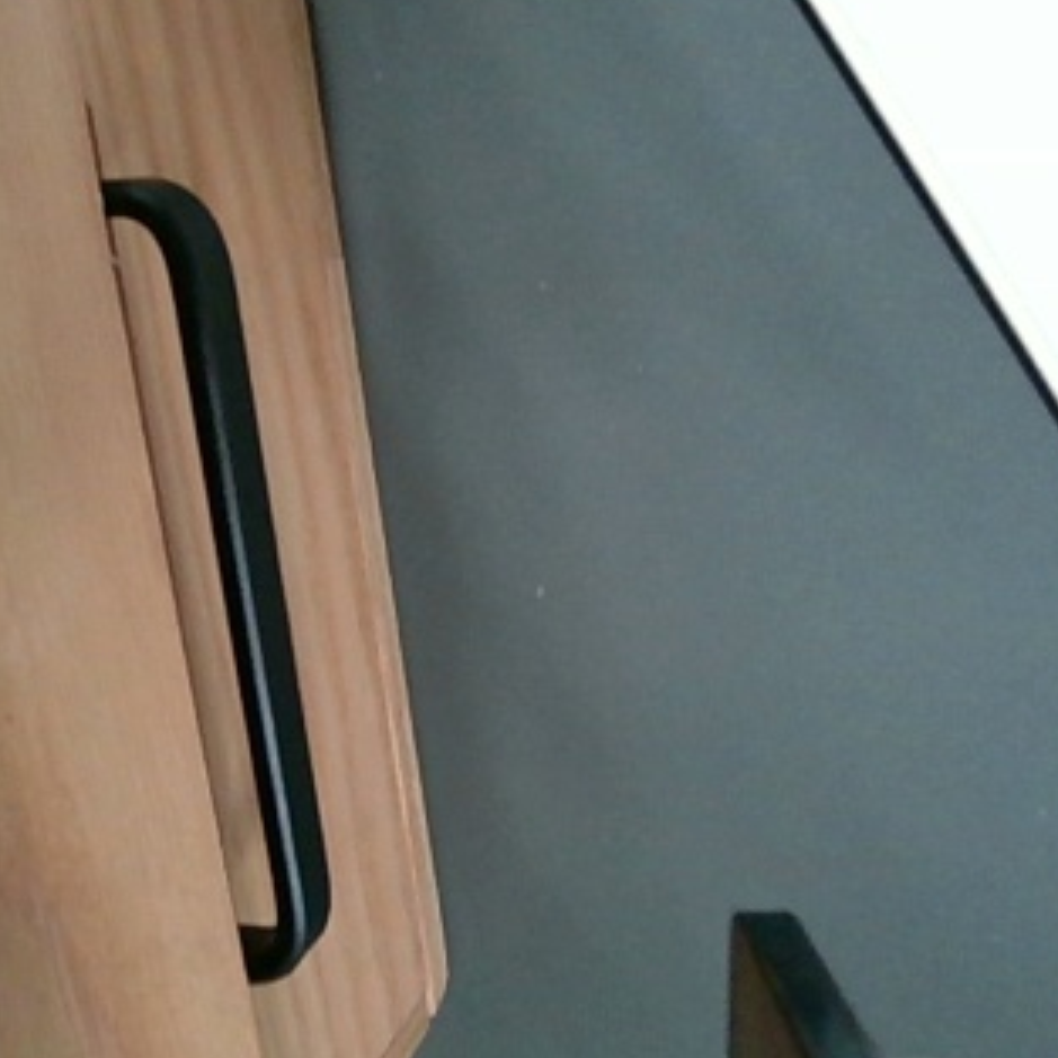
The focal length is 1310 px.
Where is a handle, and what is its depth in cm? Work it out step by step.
Location: (207, 305)
Edges: (158, 179), (302, 957)
Size in pixels = √((302 - 158)² + (957 - 179)²) = 791 px
Real size ≈ 16.2 cm
Depth = focal length × real size / size in pixels = 1310 × 16.2 / 791 = 26.8 cm
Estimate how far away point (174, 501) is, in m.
0.28
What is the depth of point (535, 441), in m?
0.37
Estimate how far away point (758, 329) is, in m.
0.34
